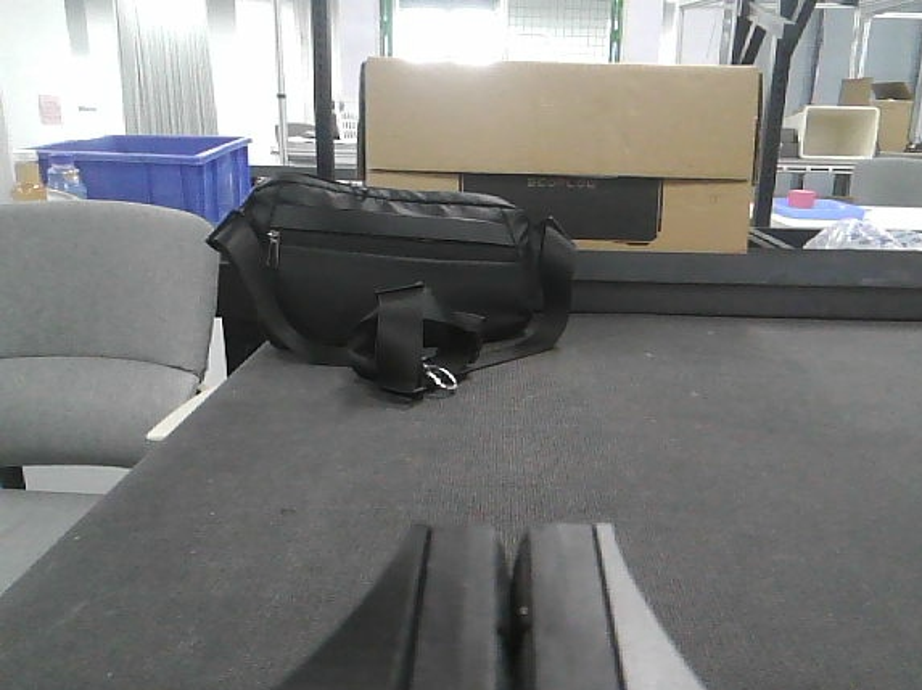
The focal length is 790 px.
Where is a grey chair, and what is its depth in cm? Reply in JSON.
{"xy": [97, 322], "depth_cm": 118.0}
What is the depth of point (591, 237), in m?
0.931
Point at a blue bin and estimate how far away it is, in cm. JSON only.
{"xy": [150, 169], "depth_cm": 139.9}
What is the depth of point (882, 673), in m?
0.343
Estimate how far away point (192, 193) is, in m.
1.421
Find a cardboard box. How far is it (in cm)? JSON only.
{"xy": [562, 148], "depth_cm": 90.9}
